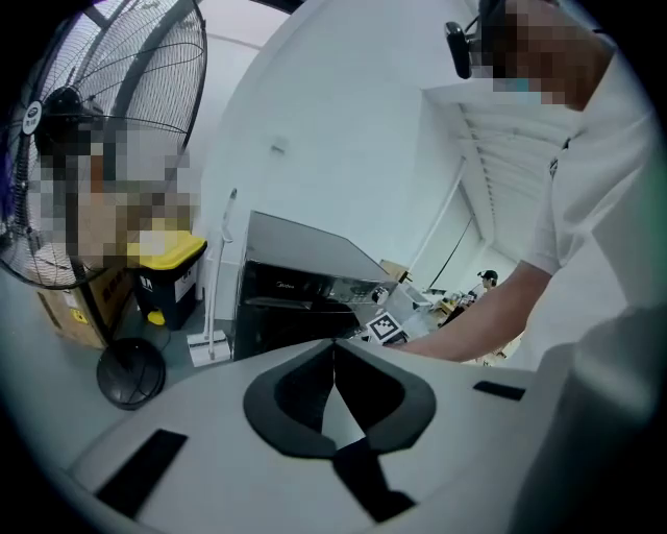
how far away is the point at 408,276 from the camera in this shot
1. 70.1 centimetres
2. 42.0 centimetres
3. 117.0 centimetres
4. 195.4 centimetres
4
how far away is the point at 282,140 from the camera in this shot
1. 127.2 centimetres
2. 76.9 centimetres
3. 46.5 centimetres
2
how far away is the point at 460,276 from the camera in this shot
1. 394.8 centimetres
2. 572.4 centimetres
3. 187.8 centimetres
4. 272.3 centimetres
1
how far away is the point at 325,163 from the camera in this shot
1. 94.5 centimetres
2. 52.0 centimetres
1
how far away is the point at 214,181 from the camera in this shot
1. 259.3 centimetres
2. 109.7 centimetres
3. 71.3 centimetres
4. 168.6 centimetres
3
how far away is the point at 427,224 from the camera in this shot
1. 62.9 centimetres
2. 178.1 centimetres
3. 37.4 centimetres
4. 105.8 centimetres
2
